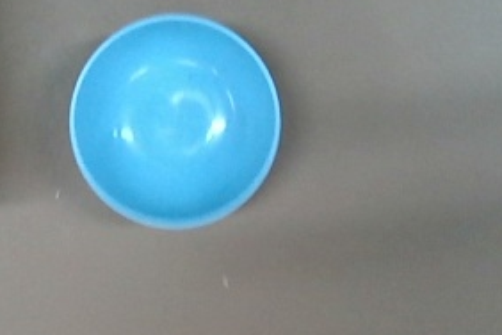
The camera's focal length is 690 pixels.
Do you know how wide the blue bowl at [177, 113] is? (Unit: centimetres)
14 centimetres

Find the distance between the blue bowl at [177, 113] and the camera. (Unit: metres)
0.47 metres

